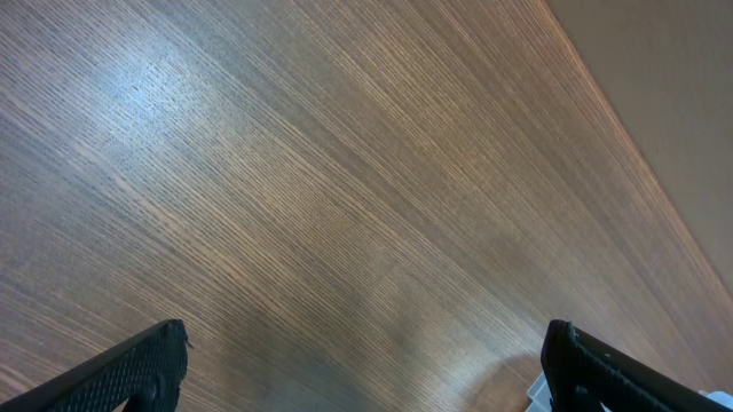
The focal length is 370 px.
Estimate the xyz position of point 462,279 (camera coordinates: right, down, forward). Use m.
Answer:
(0.085, 0.066, 0.339)

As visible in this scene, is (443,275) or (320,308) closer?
(320,308)

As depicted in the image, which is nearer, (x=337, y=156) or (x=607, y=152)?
(x=337, y=156)

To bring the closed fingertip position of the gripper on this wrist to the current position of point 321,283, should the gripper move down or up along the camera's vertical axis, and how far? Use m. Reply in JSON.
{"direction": "down", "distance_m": 0.027}

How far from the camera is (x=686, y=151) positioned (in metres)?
0.374

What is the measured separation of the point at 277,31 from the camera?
27.2 cm

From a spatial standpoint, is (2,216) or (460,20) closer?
(2,216)

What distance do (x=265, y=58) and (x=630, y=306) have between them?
1.498 ft

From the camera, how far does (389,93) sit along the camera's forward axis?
30.5 cm

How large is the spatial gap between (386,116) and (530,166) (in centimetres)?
15.5

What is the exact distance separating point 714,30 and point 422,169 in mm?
239

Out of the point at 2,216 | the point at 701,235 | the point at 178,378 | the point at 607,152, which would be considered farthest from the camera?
the point at 701,235

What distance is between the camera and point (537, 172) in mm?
361

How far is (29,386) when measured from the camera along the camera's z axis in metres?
0.235

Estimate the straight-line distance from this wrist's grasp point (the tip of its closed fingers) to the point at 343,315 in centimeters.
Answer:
21.5

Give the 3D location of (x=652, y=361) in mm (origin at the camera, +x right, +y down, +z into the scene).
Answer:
(336, 182, 435)

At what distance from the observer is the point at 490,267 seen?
1.144ft

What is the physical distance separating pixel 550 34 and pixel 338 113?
0.750ft

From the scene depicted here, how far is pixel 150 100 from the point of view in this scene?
0.248 m

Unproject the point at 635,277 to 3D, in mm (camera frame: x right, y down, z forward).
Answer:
(302, 80, 416)

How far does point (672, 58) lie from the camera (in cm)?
31.1

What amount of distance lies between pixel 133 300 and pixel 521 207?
1.086 ft

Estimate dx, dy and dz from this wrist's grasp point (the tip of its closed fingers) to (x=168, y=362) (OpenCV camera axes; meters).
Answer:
(-0.046, 0.003, -0.008)

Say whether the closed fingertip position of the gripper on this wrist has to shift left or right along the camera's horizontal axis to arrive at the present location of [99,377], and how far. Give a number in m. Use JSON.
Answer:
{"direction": "left", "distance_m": 0.047}

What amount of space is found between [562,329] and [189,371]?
0.873ft

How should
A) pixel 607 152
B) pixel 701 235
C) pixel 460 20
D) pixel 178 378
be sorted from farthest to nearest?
pixel 701 235, pixel 607 152, pixel 460 20, pixel 178 378

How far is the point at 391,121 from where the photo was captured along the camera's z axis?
1.006 ft
